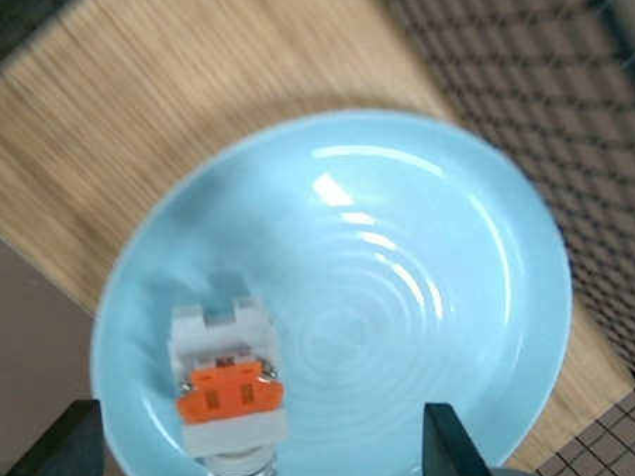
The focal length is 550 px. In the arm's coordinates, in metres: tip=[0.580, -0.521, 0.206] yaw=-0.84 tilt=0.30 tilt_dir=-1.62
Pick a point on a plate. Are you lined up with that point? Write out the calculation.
Plate: pixel (406, 292)
Where the gripper would land: (256, 408)
Error right in the picture ≈ 0.066 m
Error up in the picture ≈ 0.018 m
Picture right, in the arm's axes = (cos(yaw), sin(yaw)) = (cos(-0.84), sin(-0.84)) = (0.667, -0.745)
Picture up, in the arm's axes = (-sin(yaw), cos(yaw)) = (0.745, 0.667)
Move = error right × picture right + error up × picture up = 0.066 × (0.667, -0.745) + 0.018 × (0.745, 0.667) = (0.057, -0.037) m
Target = tip + move = (0.580, -0.521) + (0.057, -0.037) = (0.637, -0.558) m
Length of the move = √(0.057² + (-0.037)²) = 0.068 m
Lined up (within 0.02 m)? 0.068 ≥ 0.02, so no
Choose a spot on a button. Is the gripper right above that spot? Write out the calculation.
Button: pixel (227, 397)
Where the gripper would land: (256, 408)
Error right in the picture ≈ -0.009 m
Error up in the picture ≈ 0.005 m
Picture right, in the arm's axes = (cos(yaw), sin(yaw)) = (cos(-0.84), sin(-0.84)) = (0.667, -0.745)
Picture up, in the arm's axes = (-sin(yaw), cos(yaw)) = (0.745, 0.667)
Move = error right × picture right + error up × picture up = -0.009 × (0.667, -0.745) + 0.005 × (0.745, 0.667) = (-0.002, 0.010) m
Target = tip + move = (0.580, -0.521) + (-0.002, 0.010) = (0.578, -0.511) m
Length of the move = √((-0.002)² + 0.010²) = 0.010 m
Lined up (within 0.02 m)? 0.010 < 0.02, so yes
